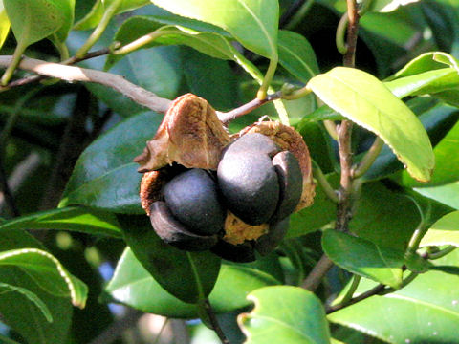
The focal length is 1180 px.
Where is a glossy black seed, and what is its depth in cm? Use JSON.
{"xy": [249, 185], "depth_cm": 25.7}
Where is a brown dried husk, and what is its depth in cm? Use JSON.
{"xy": [204, 151], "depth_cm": 26.7}
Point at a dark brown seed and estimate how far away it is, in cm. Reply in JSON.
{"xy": [177, 230], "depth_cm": 26.4}
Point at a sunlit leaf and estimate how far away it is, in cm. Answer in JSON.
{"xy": [378, 115], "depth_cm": 25.2}
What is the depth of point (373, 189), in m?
0.348
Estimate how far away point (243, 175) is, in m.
0.257
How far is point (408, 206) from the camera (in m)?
0.349
